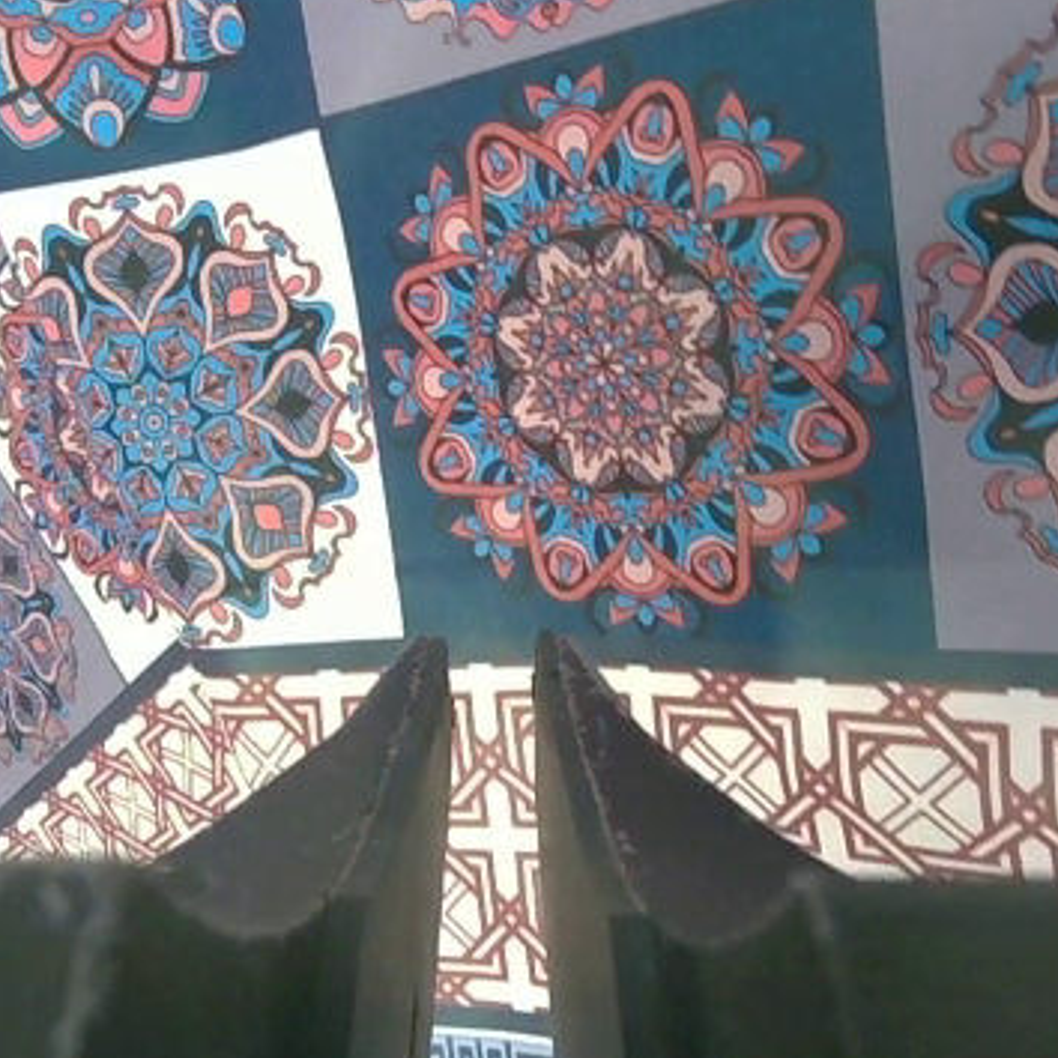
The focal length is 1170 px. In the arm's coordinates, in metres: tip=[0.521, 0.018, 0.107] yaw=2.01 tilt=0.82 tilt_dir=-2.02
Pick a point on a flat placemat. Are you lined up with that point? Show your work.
Flat placemat: pixel (620, 357)
Spot straight below the gripper: (757, 508)
Offset right in the picture ≈ -0.029 m
Offset up in the picture ≈ 0.027 m
Picture right, in the arm's axes = (cos(yaw), sin(yaw)) = (cos(2.01), sin(2.01)) = (-0.425, 0.905)
Picture up, in the arm's axes = (-sin(yaw), cos(yaw)) = (-0.905, -0.425)
Move = offset right · picture right + offset up · picture up = -0.029 · (-0.425, 0.905) + 0.027 · (-0.905, -0.425) = (-0.012, -0.038) m
New position = tip + move = (0.521, 0.018) + (-0.012, -0.038) = (0.509, -0.020) m
Length of the move = √((-0.012)² + (-0.038)²) = 0.040 m
Lined up (within 0.02 m)? 0.040 ≥ 0.02, so no
